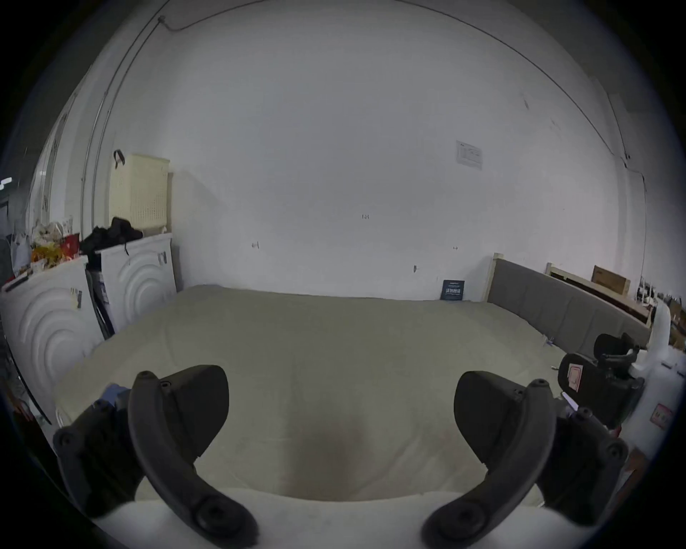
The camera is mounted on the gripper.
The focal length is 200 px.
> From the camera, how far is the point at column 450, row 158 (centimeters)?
Maybe 101.9 centimeters.
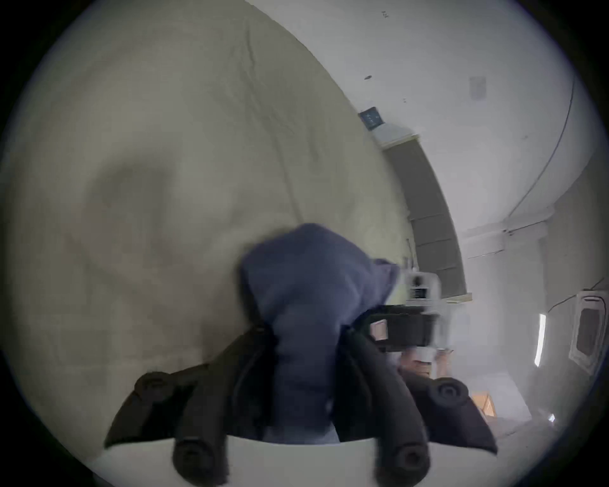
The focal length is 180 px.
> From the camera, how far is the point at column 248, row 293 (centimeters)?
Maybe 9.9 centimeters.
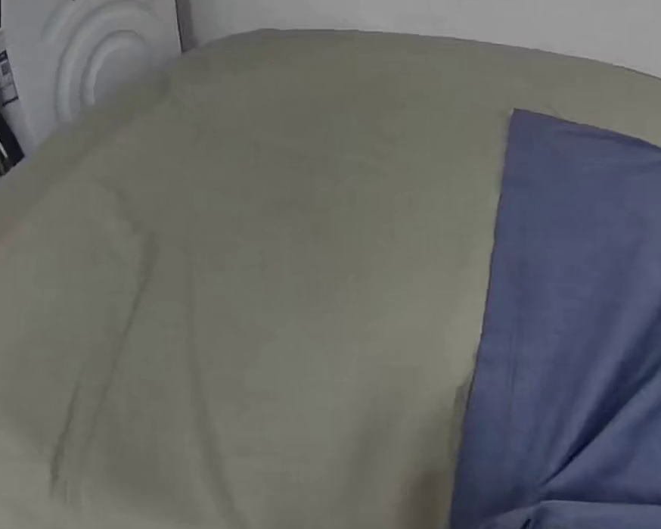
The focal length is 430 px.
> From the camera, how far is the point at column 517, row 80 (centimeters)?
Maybe 61.5 centimeters.
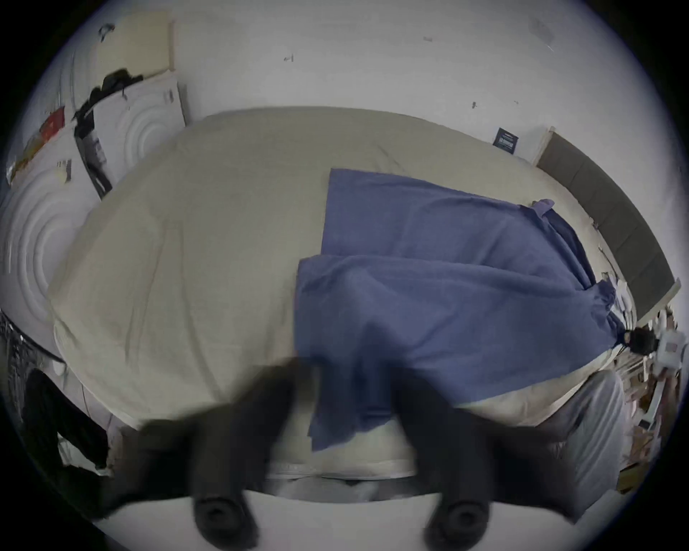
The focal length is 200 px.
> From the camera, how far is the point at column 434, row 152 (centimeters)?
Maybe 43.6 centimeters.
